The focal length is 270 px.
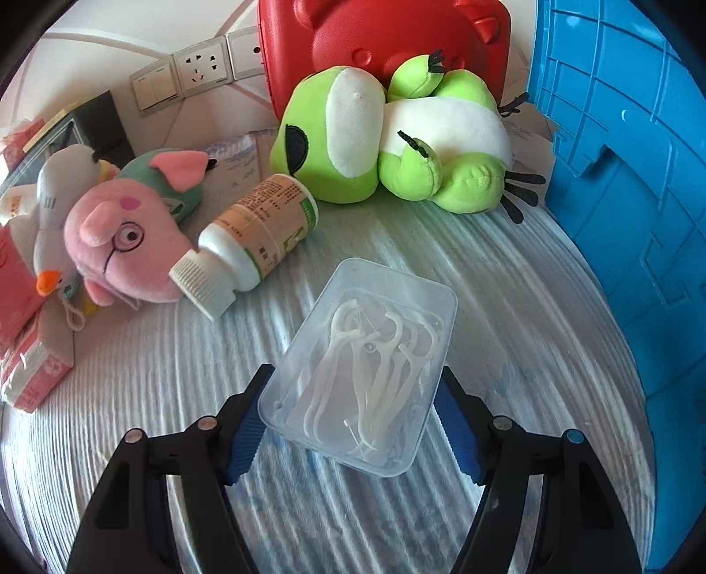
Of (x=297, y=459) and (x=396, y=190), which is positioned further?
(x=396, y=190)

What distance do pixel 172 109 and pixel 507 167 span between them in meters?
0.465

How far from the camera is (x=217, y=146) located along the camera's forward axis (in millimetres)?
329

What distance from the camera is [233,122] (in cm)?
33.6

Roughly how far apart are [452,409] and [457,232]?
0.160m

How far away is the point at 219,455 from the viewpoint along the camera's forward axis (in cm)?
6.2

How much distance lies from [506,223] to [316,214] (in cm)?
17.1

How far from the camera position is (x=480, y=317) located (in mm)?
164

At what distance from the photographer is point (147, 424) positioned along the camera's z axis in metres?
0.126

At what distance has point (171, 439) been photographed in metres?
0.064

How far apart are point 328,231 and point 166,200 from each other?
142 millimetres

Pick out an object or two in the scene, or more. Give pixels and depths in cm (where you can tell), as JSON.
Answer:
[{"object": "blue plastic container", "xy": [618, 176]}, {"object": "pink plush", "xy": [118, 238]}, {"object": "green frog plush", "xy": [379, 141], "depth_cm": 18.0}, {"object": "red case", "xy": [379, 39]}, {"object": "white bottle", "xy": [251, 247], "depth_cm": 14.9}]

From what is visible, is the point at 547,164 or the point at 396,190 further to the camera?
the point at 547,164

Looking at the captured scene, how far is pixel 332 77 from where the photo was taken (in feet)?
0.516

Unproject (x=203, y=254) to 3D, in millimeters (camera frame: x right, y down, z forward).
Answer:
(-87, -27, 139)

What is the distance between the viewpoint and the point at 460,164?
0.531 ft

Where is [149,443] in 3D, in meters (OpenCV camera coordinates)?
(-0.066, 0.046, 0.060)

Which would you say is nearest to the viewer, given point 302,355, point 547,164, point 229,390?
point 302,355
